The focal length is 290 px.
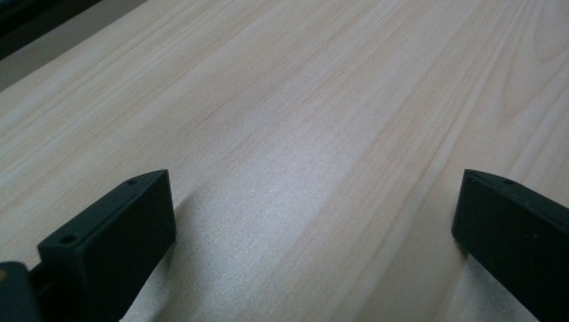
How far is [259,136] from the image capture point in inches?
4.75

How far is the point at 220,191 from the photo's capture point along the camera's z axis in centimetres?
10.3
